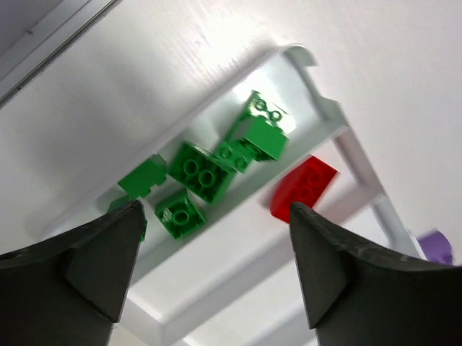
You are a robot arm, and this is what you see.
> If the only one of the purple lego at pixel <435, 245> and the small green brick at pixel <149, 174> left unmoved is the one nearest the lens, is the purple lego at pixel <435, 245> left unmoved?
No.
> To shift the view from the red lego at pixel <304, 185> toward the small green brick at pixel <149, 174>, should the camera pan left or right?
Left.
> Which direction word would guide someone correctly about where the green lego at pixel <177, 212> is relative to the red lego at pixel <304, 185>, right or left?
Left.
